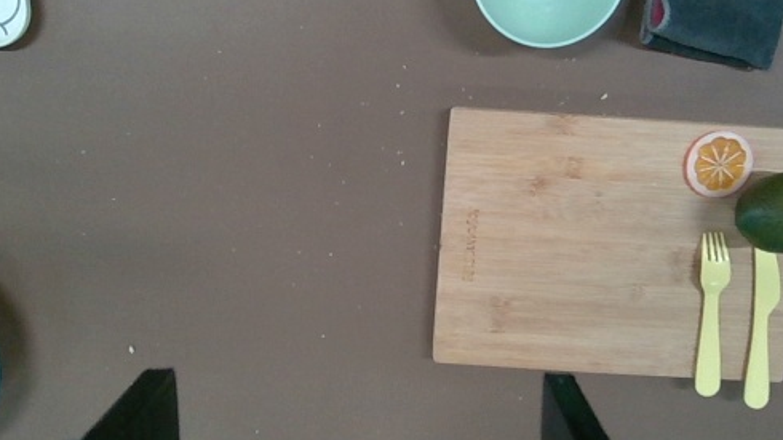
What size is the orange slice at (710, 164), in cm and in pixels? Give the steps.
True span ~ 5.9 cm
Edges: (684, 164), (753, 164)
Span in the image = 753 - 684 = 69 px
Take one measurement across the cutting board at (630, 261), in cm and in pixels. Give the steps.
True span ~ 23.6 cm
Edges: (623, 374), (640, 120)
Span in the image = sqrt((640 - 623)**2 + (374 - 120)**2) = 255 px
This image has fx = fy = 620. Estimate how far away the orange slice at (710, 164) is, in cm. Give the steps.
Distance from the camera = focal length * true span / span in the image = 620 * 5.9 / 69 = 53.0 cm
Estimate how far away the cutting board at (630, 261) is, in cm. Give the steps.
Distance from the camera = focal length * true span / span in the image = 620 * 23.6 / 255 = 57.4 cm
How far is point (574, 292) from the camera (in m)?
0.554
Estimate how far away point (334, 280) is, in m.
0.572
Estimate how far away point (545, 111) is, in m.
0.535
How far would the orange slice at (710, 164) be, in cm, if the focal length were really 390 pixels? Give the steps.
Distance from the camera = focal length * true span / span in the image = 390 * 5.9 / 69 = 33.3 cm
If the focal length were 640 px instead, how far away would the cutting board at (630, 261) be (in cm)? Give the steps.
Distance from the camera = focal length * true span / span in the image = 640 * 23.6 / 255 = 59.2 cm
